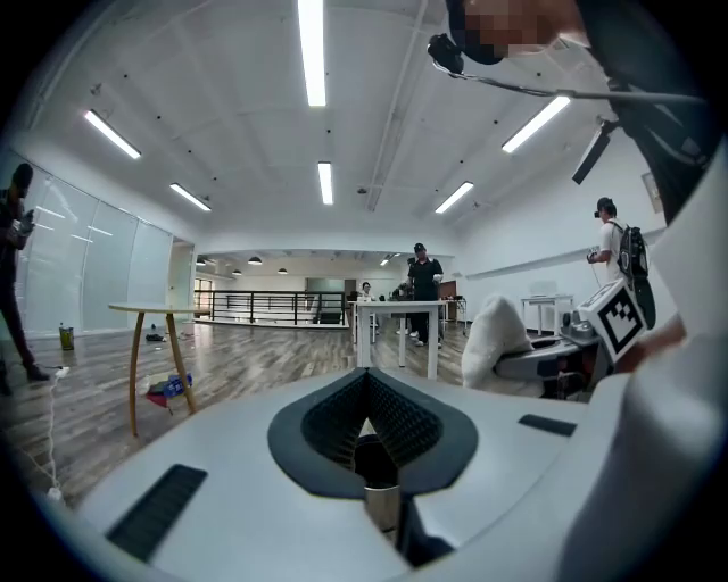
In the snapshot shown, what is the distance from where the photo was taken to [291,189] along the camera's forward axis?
12.775 ft

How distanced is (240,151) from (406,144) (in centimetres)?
328.9

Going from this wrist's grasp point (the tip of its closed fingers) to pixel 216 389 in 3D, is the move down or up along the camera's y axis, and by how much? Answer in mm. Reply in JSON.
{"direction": "down", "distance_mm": 796}

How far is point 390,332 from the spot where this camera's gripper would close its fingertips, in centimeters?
416.9

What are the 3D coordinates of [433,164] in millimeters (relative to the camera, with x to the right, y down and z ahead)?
(1409, -2552, 2943)

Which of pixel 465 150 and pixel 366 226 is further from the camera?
pixel 366 226

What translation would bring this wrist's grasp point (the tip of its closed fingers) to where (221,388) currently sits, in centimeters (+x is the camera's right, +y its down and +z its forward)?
(-122.9, 79.6, 97.9)

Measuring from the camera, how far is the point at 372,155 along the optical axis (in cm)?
292.5

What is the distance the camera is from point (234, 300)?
14.429ft

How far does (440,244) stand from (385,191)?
2.372m

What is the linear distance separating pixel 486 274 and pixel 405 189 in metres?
3.168

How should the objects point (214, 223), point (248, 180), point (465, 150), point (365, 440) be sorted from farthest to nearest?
point (214, 223) > point (248, 180) > point (465, 150) > point (365, 440)

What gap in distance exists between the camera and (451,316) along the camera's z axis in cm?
542.1

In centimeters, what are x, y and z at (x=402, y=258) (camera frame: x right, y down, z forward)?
(126.9, -103.0, 577.7)

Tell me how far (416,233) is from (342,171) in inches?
108.24

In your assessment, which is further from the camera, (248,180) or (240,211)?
(240,211)

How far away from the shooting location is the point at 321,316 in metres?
4.803

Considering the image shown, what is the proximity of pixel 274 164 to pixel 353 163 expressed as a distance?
5.658 ft

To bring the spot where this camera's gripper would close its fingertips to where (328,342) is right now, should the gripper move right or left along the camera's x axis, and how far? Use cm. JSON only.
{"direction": "left", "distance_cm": 67.6}

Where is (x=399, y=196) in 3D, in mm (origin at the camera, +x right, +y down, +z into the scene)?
(912, -2435, 4163)

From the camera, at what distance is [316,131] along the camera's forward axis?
234.3 centimetres

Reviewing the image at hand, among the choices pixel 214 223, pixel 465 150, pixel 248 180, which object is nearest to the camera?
pixel 465 150

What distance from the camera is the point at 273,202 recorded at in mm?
4344

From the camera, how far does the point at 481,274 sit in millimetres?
4385

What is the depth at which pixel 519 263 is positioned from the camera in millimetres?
3047

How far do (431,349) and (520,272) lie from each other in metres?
3.700

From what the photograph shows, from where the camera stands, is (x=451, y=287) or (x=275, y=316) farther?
(x=451, y=287)
